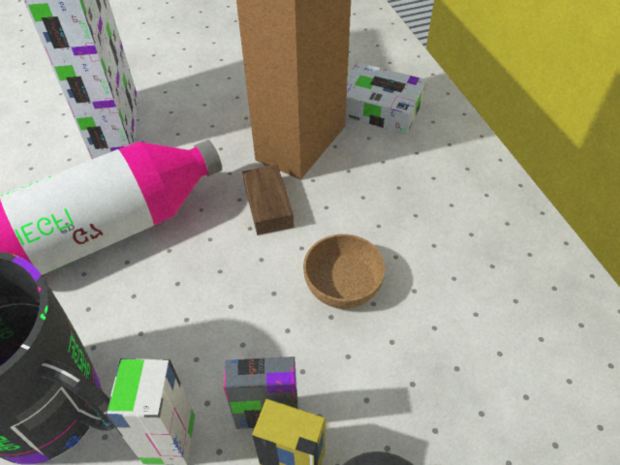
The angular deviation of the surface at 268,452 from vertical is 0°.
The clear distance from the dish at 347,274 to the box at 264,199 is 3.7 cm.
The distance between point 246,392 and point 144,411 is 6.2 cm.
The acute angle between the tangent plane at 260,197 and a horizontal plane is 0°.
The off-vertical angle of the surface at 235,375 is 90°.
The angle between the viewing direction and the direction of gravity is 38°.
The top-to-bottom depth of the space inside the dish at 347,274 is 2.0 cm.
